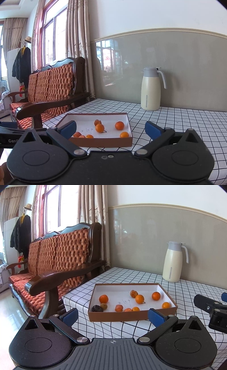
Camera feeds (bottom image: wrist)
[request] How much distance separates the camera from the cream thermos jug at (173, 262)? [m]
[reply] About 0.602m.
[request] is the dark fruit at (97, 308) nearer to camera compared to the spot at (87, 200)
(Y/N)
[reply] Y.
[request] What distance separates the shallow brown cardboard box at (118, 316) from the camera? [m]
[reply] About 0.349m.
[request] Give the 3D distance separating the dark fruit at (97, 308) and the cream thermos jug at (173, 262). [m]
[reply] About 0.552m.
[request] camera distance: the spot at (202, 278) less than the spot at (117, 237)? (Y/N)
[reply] Y.
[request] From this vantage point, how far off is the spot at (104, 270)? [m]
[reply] About 0.988m.
